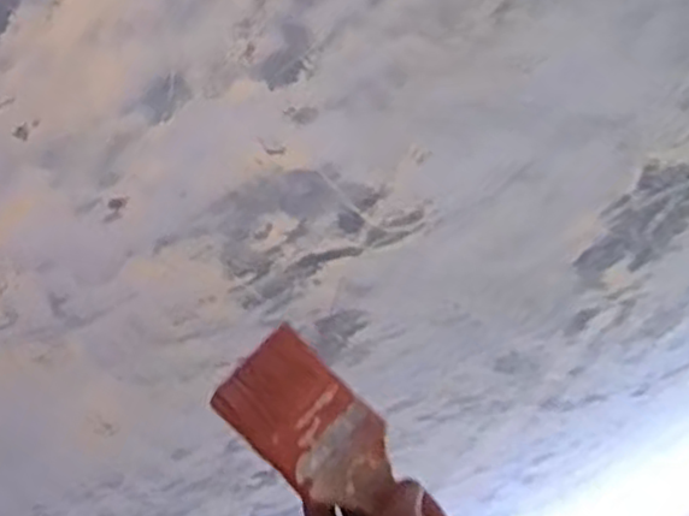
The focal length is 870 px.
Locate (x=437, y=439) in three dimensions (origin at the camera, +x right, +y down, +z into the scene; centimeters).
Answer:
(11.7, 23.5, 114.2)

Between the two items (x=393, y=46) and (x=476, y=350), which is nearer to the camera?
(x=393, y=46)

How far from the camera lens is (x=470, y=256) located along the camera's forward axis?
2.492 feet

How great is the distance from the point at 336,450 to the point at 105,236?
188mm

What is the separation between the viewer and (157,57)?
1.392 ft

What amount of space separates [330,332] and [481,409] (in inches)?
17.30

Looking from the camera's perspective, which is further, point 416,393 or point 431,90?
point 416,393

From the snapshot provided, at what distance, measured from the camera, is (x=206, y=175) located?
51.2 cm

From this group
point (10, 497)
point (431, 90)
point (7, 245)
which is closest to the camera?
point (7, 245)

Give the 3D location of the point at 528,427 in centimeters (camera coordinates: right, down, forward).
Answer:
(26.3, 25.0, 132.0)

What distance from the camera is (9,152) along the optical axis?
425mm

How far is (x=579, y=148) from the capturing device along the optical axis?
681 millimetres

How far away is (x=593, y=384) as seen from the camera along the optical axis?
1250mm

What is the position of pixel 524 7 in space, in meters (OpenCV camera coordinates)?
(0.100, -0.143, 0.522)

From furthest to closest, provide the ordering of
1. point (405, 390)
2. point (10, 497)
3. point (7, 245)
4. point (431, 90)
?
point (405, 390) → point (10, 497) → point (431, 90) → point (7, 245)

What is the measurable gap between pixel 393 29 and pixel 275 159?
104 mm

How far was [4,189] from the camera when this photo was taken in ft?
1.46

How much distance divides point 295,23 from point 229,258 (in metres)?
0.20

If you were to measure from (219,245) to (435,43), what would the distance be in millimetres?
186

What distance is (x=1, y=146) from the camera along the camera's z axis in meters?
0.42

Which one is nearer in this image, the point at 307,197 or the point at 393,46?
the point at 393,46

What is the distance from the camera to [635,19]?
0.58 metres

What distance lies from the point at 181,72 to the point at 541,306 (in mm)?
586
